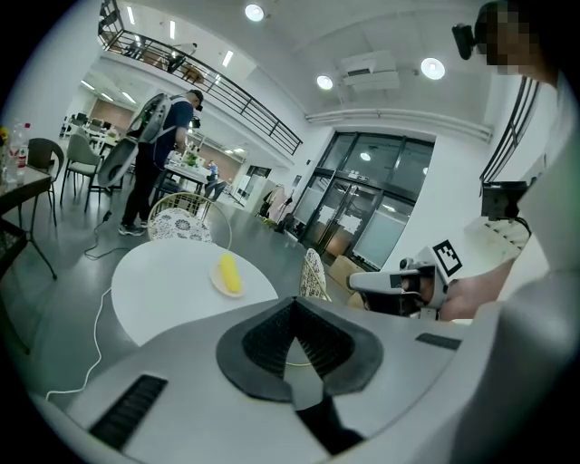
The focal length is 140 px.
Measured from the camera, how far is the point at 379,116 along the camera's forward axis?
276.7 centimetres

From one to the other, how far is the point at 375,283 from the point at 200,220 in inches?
41.37

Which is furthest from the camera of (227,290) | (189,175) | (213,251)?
(189,175)

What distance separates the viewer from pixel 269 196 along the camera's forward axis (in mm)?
4616

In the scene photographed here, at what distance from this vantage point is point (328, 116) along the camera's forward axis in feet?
12.819

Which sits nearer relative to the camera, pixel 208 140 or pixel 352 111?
pixel 352 111

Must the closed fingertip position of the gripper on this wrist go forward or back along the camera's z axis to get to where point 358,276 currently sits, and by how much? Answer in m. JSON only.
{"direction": "forward", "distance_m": 0.079}

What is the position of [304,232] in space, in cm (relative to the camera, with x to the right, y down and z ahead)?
(38.6, 1.6, 430.7)

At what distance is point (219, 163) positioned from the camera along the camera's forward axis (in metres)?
4.983

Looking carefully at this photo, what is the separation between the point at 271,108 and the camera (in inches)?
146.01

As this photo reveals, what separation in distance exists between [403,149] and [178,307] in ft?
16.230

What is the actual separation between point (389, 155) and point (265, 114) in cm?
409.7

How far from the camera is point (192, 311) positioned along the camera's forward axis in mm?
249

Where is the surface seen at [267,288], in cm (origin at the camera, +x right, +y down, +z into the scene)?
(-9.0, 21.2, 48.7)

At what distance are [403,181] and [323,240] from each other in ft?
8.854

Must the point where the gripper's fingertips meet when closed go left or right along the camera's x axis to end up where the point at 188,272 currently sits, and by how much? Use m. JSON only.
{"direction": "left", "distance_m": 0.318}

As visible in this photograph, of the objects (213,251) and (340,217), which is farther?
(340,217)

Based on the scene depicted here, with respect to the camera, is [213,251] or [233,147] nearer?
[213,251]

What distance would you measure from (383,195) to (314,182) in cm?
236.9

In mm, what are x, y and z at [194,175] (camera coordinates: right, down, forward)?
(-1374, -801, 1619)

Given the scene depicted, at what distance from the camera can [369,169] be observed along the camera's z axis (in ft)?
11.426

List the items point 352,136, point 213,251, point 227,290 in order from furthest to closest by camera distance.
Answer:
point 352,136, point 213,251, point 227,290

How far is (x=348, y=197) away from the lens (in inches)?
148.77

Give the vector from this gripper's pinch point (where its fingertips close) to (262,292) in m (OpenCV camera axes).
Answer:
(-0.111, 0.158, 0.342)

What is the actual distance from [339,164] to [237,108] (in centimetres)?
369.9

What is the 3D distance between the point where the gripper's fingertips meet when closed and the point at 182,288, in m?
0.352

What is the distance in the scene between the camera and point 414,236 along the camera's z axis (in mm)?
2265
